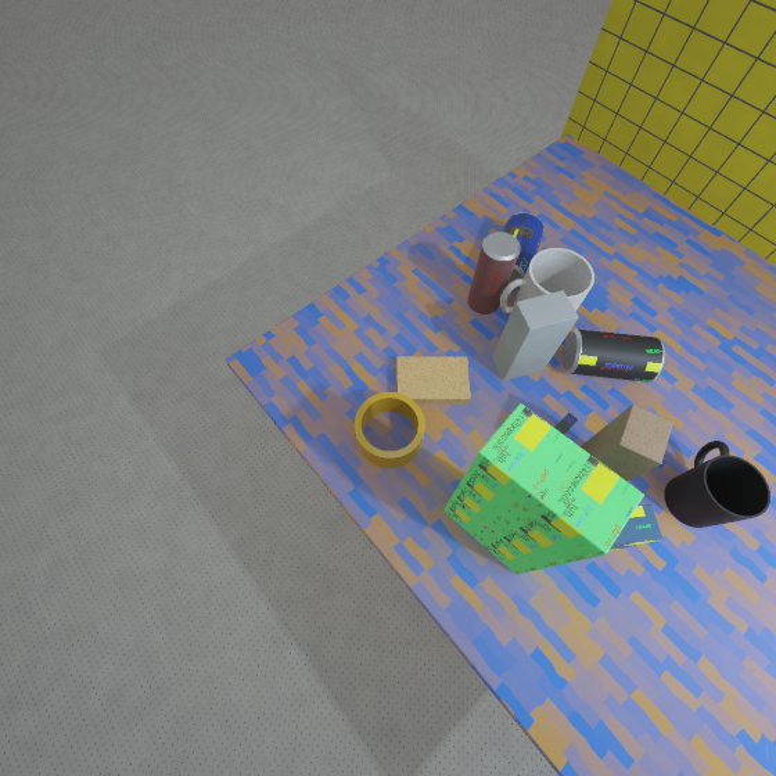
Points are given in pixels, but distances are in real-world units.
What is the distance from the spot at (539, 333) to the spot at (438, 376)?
6.2 inches.
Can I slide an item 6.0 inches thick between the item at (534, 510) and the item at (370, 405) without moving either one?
No.
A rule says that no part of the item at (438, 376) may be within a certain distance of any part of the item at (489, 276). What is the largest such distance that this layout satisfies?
3.6 inches.
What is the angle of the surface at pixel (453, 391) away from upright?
88°.
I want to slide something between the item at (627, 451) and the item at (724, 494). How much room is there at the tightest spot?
2.8 inches.
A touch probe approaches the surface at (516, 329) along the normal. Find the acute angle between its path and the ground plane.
0°.
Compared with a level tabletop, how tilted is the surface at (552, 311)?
0°.
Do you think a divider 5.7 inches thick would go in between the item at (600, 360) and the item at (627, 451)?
No.
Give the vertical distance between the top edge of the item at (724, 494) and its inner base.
3.3 inches.
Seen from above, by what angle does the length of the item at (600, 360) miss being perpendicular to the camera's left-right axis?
84°.
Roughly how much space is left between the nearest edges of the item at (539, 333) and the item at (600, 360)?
1.1 inches.
